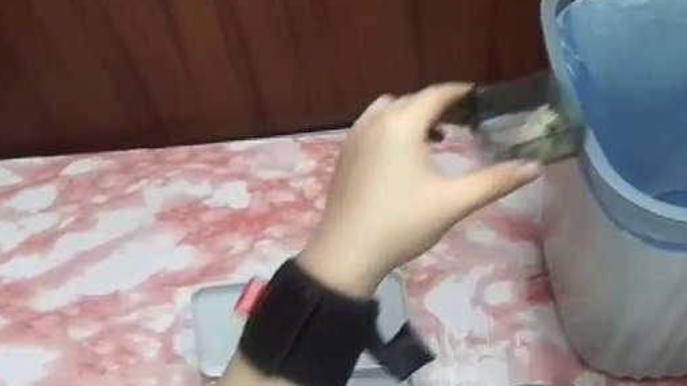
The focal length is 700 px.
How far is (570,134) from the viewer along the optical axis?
40.3 centimetres

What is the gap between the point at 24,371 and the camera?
2.380 feet

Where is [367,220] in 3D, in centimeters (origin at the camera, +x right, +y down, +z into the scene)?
(1.2, 1.4, 35.8)

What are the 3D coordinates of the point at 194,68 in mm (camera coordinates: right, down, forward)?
(-174, -147, 822)

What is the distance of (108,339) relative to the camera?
2.414ft

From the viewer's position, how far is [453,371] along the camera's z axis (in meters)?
0.666

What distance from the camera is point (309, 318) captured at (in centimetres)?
34.2

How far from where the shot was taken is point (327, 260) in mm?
358

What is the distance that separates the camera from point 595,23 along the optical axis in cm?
54.5

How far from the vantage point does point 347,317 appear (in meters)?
0.359

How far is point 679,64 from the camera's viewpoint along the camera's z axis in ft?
1.855

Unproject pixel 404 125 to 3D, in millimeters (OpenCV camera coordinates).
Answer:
(33, -36, 371)
